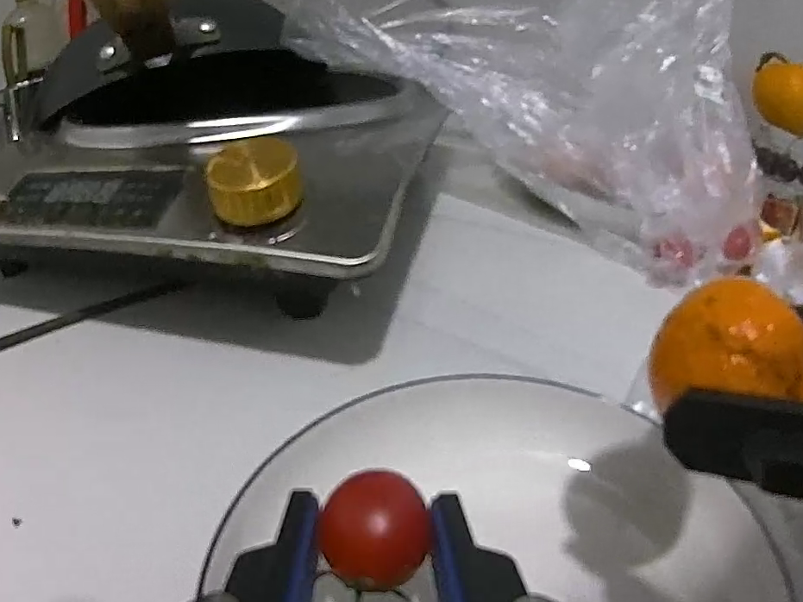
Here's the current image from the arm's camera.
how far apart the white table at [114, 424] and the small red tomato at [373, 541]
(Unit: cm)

15.3 cm

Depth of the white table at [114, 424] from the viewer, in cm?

21.1 cm

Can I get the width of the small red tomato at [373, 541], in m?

0.026 m

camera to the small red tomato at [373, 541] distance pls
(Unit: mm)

108 mm

